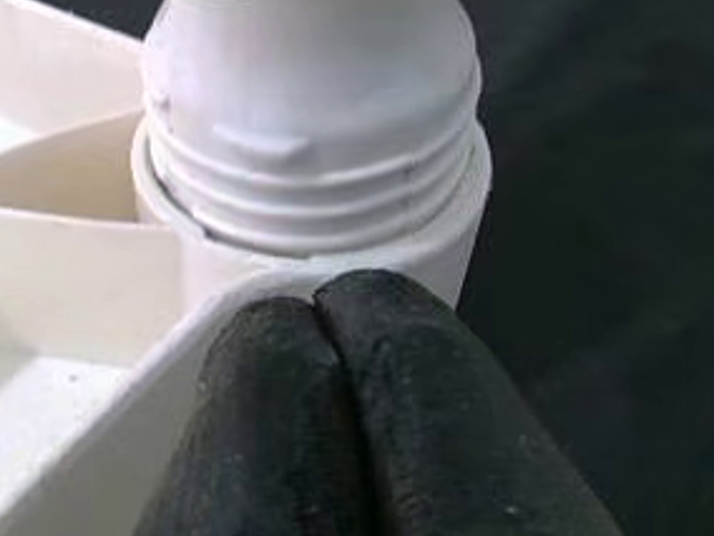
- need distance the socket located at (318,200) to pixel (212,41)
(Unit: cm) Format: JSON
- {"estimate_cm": 2.6}
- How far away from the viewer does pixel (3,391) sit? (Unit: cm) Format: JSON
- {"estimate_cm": 18.5}
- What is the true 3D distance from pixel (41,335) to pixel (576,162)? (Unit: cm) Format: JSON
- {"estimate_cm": 13.3}
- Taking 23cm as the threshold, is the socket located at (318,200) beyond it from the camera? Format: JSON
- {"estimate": false}
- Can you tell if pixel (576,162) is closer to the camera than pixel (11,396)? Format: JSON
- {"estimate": false}
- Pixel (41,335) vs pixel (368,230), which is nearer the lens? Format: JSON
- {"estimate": "pixel (368,230)"}
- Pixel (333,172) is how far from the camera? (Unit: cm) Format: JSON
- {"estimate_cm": 14.2}
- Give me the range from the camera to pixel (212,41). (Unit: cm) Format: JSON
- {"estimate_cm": 13.4}
